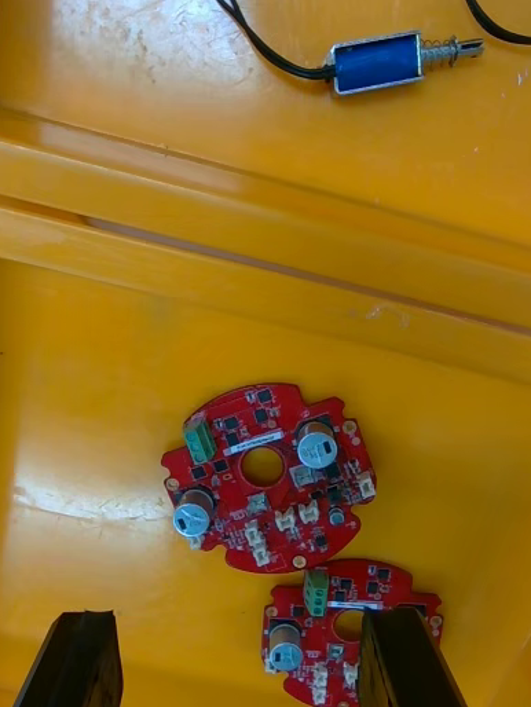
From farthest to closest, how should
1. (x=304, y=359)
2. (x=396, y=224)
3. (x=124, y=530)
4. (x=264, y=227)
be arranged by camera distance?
1. (x=124, y=530)
2. (x=304, y=359)
3. (x=396, y=224)
4. (x=264, y=227)

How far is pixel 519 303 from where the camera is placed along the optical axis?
0.517 ft

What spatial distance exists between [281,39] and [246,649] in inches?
11.38

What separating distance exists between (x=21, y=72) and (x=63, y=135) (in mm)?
37

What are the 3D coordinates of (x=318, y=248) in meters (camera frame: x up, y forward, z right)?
(0.029, 0.153, 0.015)

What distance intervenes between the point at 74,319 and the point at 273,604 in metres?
0.172

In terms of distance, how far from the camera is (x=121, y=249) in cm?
15.3

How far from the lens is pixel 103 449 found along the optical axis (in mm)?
247

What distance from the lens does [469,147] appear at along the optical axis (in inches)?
8.05

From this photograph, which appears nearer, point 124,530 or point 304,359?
point 304,359

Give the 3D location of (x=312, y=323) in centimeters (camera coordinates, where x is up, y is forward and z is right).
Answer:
(0.9, 16.0, 1.4)

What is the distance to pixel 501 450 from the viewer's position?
0.809ft

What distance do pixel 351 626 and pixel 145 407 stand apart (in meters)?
0.157

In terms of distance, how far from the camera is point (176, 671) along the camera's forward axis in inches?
11.62

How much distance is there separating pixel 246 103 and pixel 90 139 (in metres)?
0.058

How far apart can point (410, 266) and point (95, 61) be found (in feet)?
0.446

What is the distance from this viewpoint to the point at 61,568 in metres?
0.271

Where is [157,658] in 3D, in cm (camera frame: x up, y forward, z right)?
(-17.0, 29.2, -6.0)

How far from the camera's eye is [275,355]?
0.761ft

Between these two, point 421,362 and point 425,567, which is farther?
point 425,567

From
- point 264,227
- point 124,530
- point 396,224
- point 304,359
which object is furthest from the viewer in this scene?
point 124,530

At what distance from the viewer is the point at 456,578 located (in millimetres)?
271

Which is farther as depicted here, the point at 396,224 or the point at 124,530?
the point at 124,530
